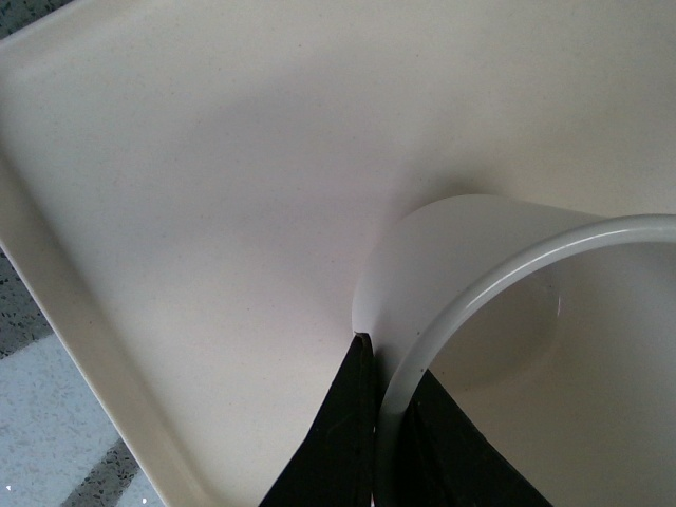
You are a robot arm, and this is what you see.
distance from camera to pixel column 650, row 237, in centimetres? 6.9
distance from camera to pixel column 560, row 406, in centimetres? 14.5
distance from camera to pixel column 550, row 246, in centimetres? 6.6
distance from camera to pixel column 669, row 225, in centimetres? 6.8
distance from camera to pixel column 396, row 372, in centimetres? 7.4
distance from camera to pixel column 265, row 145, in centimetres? 15.9
